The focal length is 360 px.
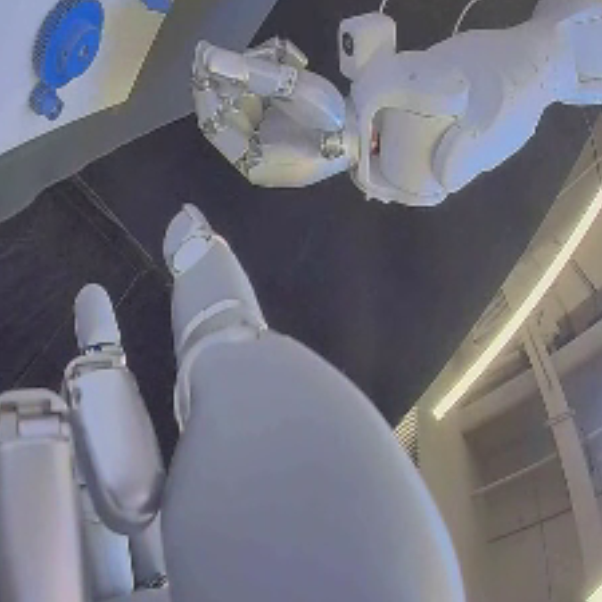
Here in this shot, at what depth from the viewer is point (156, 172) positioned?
3.246 ft

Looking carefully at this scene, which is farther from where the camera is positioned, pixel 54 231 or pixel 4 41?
pixel 54 231

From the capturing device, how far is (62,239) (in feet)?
2.381

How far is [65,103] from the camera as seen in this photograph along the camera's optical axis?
256mm

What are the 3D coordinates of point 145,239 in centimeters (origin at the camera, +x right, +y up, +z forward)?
(-43.8, 15.3, 97.6)

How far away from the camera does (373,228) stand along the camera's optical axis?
1156mm

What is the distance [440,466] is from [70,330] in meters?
2.175

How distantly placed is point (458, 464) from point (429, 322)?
1.568 meters

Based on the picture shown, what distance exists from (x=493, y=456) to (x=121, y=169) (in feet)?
9.282

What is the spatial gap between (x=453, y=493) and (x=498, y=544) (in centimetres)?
70.3

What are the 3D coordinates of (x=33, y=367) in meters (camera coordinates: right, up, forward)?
(-0.541, -0.098, 0.592)

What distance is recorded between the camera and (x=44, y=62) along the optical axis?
18.3 centimetres

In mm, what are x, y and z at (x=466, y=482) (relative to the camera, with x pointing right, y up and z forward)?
(1262, -987, 2433)

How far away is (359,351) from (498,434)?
1975 mm

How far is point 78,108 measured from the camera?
284 millimetres

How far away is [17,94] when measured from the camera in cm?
18.8

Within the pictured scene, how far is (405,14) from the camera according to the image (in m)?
0.883

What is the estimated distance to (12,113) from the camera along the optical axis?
0.194 meters

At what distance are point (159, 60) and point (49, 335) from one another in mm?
537
